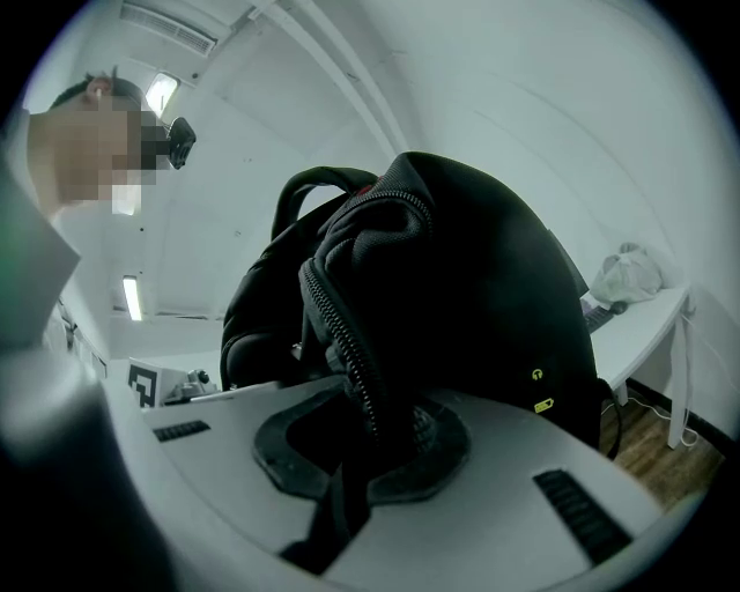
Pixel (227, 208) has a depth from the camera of 1.70 m.
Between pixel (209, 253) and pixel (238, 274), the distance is 0.74 m.
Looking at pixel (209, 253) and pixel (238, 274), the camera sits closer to pixel (209, 253).
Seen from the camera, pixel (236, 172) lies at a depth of 1.41 m.
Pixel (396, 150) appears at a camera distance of 1.59 m.
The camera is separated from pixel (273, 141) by 1.35 m.
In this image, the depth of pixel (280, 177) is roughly 1.76 m.
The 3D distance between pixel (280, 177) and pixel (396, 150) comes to 1.39 m.
